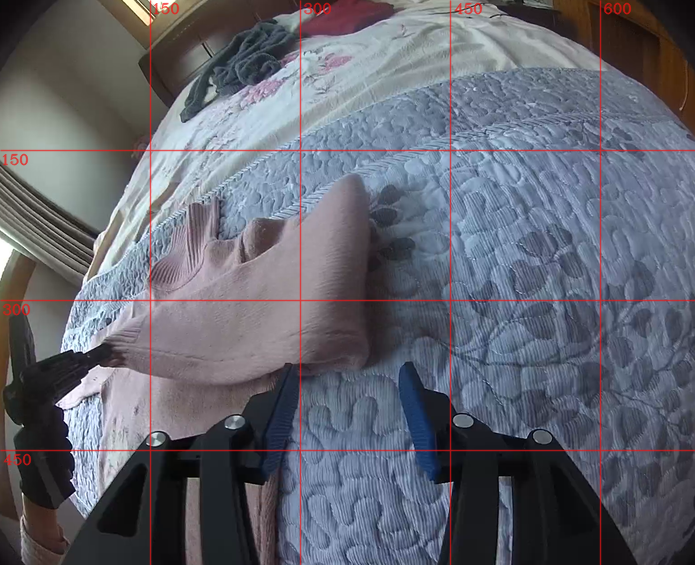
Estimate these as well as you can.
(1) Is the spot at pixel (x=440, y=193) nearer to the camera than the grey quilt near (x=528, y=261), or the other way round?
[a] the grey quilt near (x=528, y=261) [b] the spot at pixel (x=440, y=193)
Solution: [a] the grey quilt near (x=528, y=261)
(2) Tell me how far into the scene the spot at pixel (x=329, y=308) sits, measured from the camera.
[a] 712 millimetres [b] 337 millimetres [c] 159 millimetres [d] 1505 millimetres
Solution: [c] 159 millimetres
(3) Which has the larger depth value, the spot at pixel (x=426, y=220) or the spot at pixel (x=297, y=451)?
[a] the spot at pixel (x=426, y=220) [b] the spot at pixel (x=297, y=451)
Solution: [a] the spot at pixel (x=426, y=220)
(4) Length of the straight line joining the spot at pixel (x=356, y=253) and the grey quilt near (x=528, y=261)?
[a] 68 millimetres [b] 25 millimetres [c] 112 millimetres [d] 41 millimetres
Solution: [c] 112 millimetres
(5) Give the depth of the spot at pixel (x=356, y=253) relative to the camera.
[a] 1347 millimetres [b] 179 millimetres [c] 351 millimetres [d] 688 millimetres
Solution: [b] 179 millimetres
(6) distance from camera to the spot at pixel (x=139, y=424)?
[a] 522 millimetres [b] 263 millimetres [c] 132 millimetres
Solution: [b] 263 millimetres
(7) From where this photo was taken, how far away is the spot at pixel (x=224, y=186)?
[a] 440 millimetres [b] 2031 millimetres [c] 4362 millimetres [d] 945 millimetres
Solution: [a] 440 millimetres
